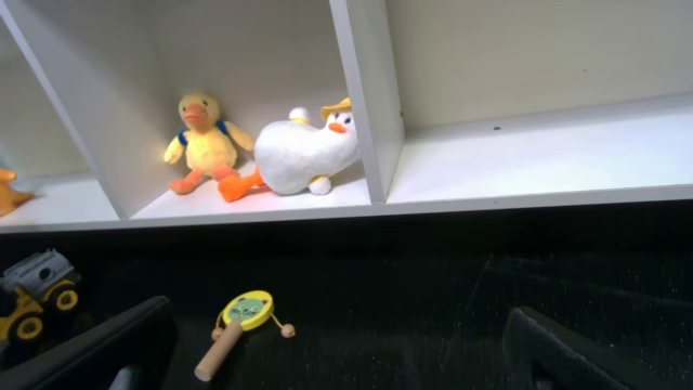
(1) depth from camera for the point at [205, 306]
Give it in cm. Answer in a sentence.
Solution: The point at [205, 306] sits about 38.0 centimetres away.
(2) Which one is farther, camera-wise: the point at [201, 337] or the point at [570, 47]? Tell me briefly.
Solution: Probably the point at [570, 47].
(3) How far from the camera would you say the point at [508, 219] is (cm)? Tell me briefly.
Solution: Maybe 38.8 centimetres.
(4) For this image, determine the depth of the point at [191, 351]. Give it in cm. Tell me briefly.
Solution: 32.8 centimetres or so.
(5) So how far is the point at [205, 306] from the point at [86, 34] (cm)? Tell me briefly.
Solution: Around 32.4 centimetres, point to point.
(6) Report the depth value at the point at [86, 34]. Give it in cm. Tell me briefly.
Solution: Depth: 38.5 centimetres.
